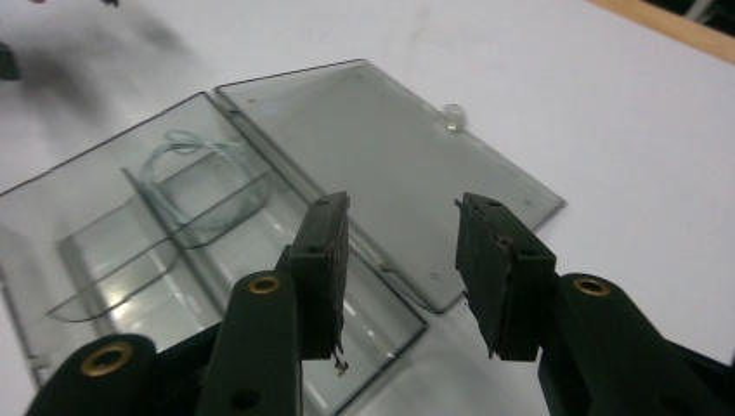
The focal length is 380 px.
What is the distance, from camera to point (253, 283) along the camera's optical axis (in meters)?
0.07

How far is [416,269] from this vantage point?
20.5 cm

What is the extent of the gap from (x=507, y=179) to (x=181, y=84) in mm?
249

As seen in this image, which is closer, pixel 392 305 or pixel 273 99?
pixel 392 305

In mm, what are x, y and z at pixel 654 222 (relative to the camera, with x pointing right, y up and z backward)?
(168, -9, -218)

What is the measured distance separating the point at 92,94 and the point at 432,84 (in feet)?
0.85

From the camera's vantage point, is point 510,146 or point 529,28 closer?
point 510,146

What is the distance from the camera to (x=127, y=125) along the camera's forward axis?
26.6 cm

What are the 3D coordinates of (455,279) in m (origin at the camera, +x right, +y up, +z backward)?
(0.047, -0.039, -0.201)

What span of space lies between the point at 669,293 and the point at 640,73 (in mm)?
182

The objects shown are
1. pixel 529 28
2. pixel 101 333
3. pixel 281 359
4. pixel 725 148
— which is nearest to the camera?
pixel 281 359

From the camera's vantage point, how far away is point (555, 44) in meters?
0.31

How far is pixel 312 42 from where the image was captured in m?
0.31

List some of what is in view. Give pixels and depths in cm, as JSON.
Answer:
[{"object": "box", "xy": [191, 252], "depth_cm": 21.0}, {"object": "lid", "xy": [382, 165], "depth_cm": 24.3}]

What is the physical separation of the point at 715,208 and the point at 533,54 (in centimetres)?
16.4

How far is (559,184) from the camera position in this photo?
0.766 ft

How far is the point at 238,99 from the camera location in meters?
0.28

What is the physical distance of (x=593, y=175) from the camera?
237 millimetres
